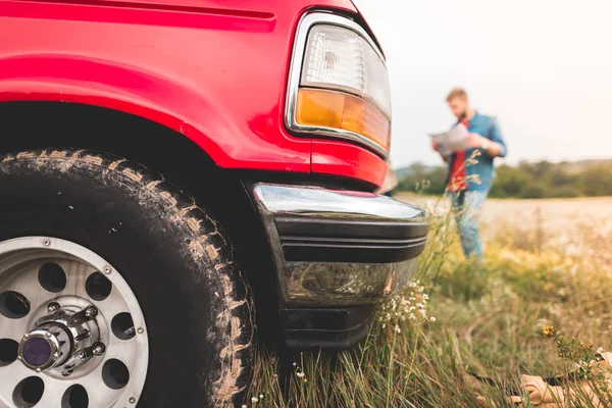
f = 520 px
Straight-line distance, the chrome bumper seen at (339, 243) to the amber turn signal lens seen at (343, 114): 263 mm.
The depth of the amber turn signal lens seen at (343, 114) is 1059 mm.
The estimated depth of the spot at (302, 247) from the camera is 990 mm.
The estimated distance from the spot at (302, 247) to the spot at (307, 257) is 23 mm.
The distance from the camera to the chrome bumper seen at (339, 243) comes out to 1000 mm.
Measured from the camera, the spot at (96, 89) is 981 mm away.
